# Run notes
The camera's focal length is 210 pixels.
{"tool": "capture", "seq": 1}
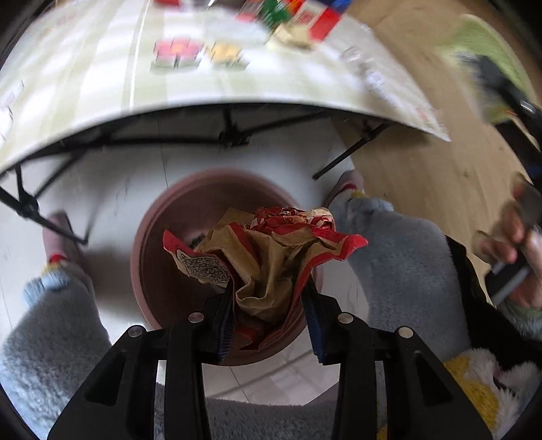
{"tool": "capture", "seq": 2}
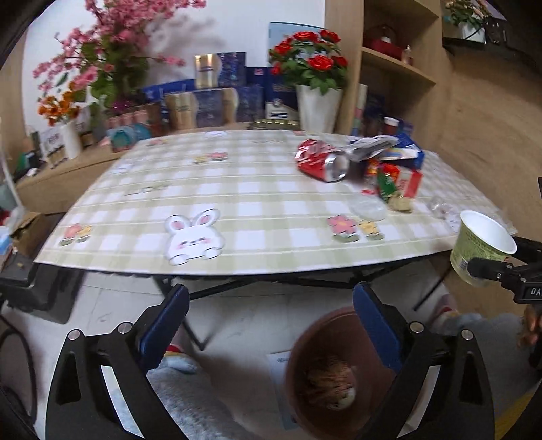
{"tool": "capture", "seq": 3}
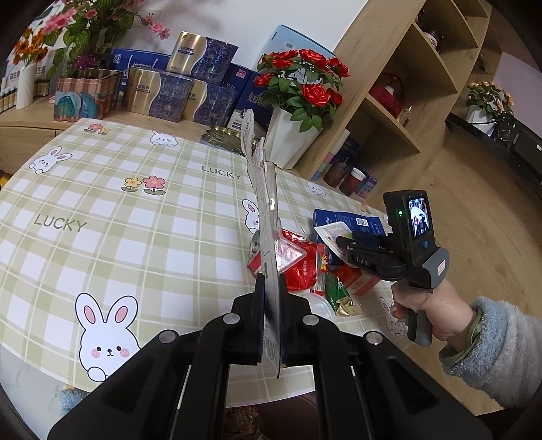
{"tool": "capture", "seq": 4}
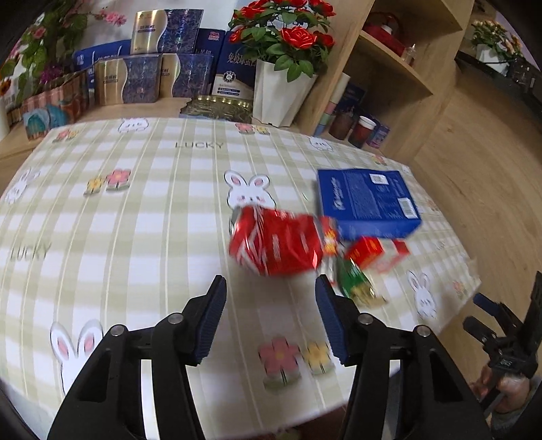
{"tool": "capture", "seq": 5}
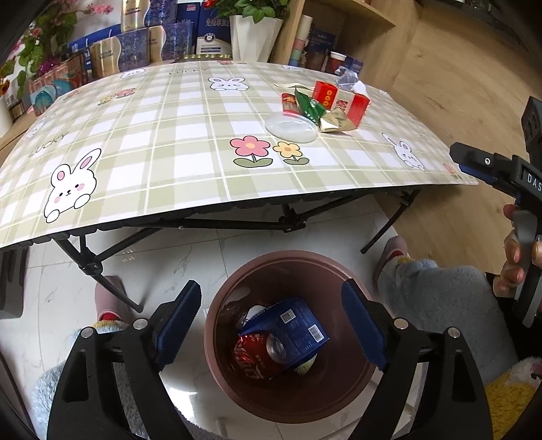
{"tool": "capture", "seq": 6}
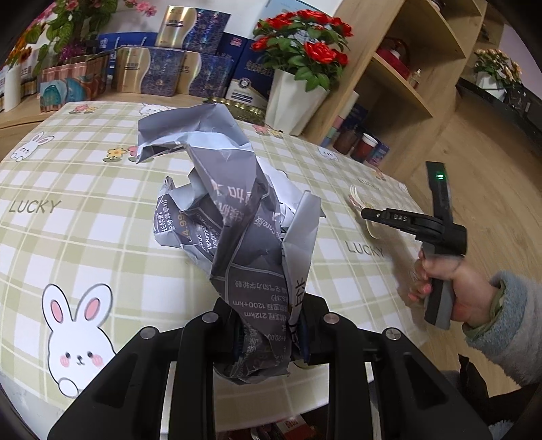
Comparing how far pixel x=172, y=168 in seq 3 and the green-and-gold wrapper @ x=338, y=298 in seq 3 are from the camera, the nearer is the green-and-gold wrapper @ x=338, y=298 in seq 3.
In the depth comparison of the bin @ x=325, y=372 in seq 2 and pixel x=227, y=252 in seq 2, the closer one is pixel x=227, y=252 in seq 2.
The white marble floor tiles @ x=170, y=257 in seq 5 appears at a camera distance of 61.6 cm.
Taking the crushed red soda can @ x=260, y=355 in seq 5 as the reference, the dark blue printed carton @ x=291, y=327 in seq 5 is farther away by 5.7 cm.
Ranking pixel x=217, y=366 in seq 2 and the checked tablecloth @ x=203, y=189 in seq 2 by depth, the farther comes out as pixel x=217, y=366 in seq 2.
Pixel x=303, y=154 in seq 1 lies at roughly 78.2 cm from the camera.
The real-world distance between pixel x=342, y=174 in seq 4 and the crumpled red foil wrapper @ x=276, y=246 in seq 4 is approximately 18.1 cm.
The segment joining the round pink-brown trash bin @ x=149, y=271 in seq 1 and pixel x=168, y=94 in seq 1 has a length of 21.6 cm.
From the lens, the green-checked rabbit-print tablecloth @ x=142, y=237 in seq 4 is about 20.5 cm away.
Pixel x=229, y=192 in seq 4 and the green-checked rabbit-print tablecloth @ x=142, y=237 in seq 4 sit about 13.7 cm from each other.
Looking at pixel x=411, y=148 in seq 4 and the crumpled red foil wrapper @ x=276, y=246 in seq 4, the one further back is pixel x=411, y=148 in seq 4.
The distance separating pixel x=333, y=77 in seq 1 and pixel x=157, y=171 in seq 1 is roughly 55.0 cm.
